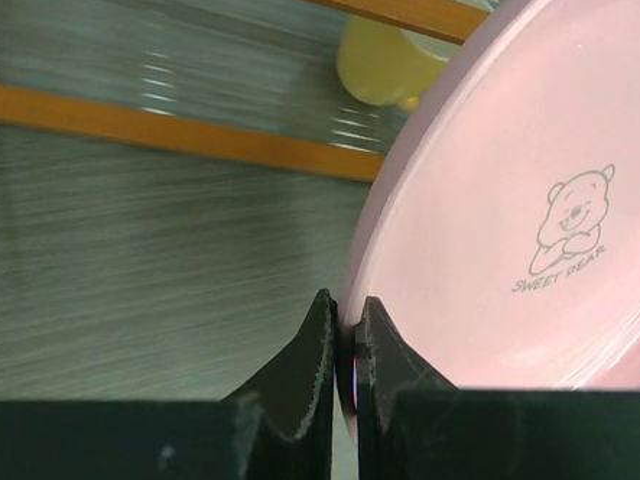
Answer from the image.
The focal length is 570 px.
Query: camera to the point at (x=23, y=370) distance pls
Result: 33.6 cm
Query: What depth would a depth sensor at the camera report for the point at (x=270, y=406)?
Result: 7.5 cm
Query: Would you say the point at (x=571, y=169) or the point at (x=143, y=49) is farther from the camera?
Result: the point at (x=143, y=49)
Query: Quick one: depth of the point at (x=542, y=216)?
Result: 17.1 cm
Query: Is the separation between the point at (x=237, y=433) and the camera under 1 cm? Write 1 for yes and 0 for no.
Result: 0
